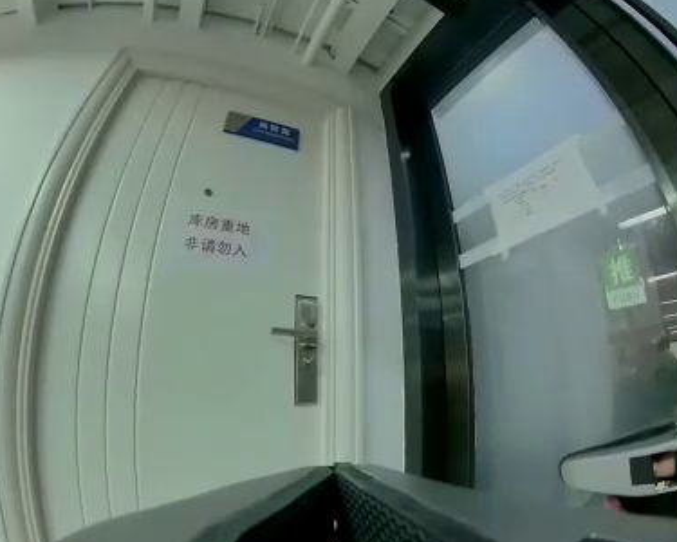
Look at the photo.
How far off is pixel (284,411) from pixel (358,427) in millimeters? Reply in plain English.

The vector from pixel (358,427) to pixel (284,411) has a length of 226 millimetres.

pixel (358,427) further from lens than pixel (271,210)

No.

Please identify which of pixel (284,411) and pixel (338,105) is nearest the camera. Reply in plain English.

Between pixel (284,411) and pixel (338,105), the one more in the foreground is pixel (284,411).

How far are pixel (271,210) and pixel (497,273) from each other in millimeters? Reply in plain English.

Taking depth into account, pixel (271,210) and pixel (497,273) are 749 millimetres apart.

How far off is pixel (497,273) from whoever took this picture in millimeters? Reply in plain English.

The scene depth at pixel (497,273) is 794 millimetres.

